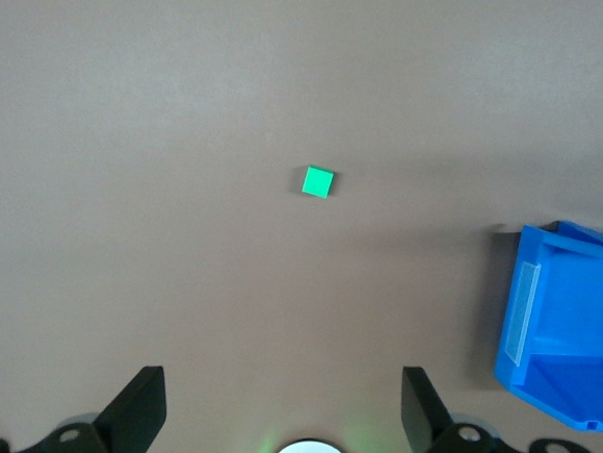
the green cube near 318,182 width across: 0.037 m.
Euclidean distance the green cube near 318,182 to the empty blue bin near 572,320: 0.445 m.
depth to the green cube near 318,182: 0.549 m.
